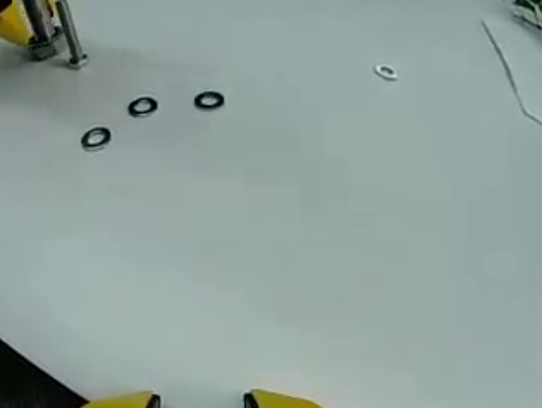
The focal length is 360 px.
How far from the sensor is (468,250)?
18.1 centimetres

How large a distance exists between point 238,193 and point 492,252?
0.152 metres

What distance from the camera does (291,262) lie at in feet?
0.540

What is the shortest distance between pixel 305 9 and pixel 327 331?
0.321 metres

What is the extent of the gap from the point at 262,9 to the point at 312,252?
27.3 cm

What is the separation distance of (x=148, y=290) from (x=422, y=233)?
142 millimetres

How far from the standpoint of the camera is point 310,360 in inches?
5.44

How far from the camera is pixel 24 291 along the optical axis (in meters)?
0.138

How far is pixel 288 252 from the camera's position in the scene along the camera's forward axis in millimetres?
168

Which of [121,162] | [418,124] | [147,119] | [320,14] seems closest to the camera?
[121,162]

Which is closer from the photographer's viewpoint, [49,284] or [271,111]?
[49,284]

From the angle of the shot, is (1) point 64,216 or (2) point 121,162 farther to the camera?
(2) point 121,162

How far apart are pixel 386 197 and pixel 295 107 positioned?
0.276ft

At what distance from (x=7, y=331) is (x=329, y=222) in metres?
0.164

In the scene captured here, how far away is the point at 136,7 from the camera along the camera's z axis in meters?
0.328

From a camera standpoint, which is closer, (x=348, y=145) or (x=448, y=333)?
(x=448, y=333)

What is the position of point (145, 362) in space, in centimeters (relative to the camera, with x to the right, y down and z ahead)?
(-4.8, 6.4, 12.9)

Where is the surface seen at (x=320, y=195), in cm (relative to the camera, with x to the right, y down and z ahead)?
(2.6, -0.5, 19.0)

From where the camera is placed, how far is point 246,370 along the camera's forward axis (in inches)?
5.22

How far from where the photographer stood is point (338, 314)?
0.498ft

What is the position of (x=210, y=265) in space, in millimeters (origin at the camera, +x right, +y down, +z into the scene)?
(-27, 28, 159)

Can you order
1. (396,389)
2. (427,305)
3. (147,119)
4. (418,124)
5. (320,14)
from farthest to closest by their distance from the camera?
(320,14)
(418,124)
(147,119)
(427,305)
(396,389)

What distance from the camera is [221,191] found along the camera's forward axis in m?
0.185
